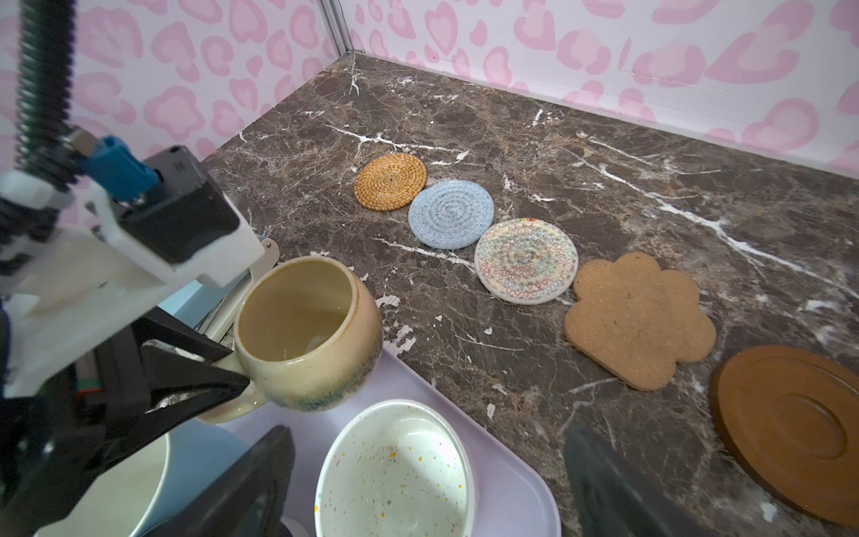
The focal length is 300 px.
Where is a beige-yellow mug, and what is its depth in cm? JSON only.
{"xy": [308, 319], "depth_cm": 26.0}
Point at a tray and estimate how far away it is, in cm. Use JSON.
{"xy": [517, 509], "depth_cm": 22.4}
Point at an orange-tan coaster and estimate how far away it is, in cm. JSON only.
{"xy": [636, 323], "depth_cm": 27.4}
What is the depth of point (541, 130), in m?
0.436
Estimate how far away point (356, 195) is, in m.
0.428
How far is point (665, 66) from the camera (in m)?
0.382
